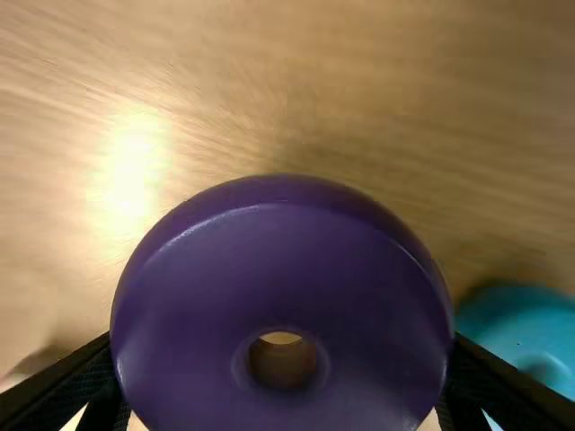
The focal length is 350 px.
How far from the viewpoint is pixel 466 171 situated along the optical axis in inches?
4.89

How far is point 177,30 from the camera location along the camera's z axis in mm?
111

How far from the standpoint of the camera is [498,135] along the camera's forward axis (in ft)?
0.393

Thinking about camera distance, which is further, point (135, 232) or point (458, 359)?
point (135, 232)

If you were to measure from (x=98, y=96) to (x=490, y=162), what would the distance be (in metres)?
0.138

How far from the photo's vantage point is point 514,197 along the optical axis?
0.415ft

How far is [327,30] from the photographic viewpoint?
0.363 feet

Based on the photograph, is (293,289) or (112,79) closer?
(293,289)

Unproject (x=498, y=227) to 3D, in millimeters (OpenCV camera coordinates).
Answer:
(82, 4, 130)

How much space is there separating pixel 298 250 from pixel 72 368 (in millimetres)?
49

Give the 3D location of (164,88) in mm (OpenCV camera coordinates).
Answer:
(-39, -43, 117)

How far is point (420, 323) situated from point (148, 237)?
57 millimetres

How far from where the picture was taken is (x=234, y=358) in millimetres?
70

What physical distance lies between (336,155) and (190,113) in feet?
0.172

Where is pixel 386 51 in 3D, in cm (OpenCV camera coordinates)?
(3.4, -5.4, 11.2)

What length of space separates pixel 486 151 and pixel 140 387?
127mm

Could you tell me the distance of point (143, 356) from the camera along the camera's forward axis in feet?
0.231

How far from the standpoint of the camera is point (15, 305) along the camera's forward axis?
0.471 feet

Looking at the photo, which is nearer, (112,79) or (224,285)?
(224,285)

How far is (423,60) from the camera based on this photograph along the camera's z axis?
0.113 m
